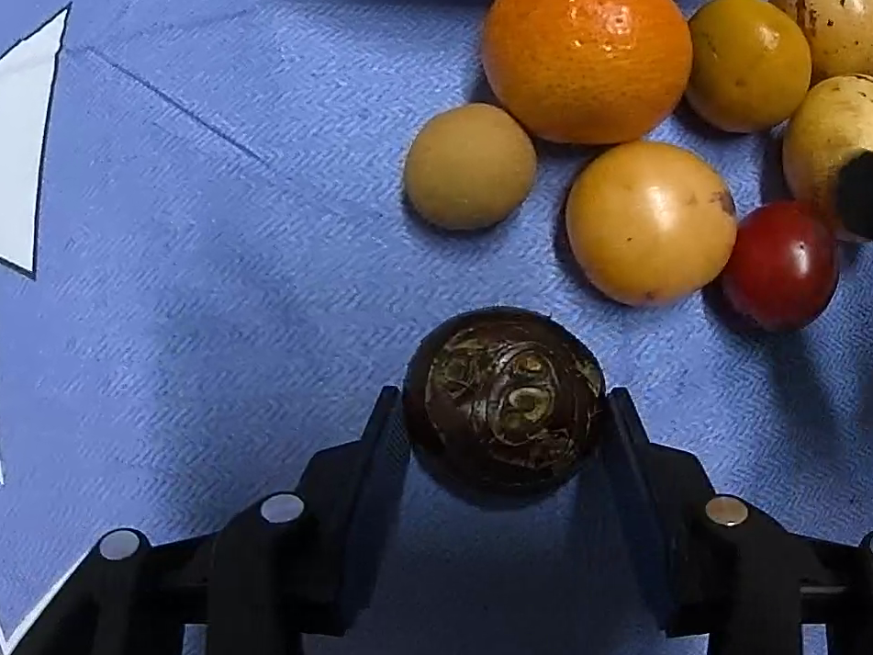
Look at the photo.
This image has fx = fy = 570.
> Pick the item nearer the photo's right edge: the dark chestnut-like fruit at <505, 402> or the red tomato at <780, 265>?
The red tomato.
> If the arm on the image's right takes whichever of the two is further right, which does it take, the red tomato at <780, 265> or the dark chestnut-like fruit at <505, 402>?
The red tomato.
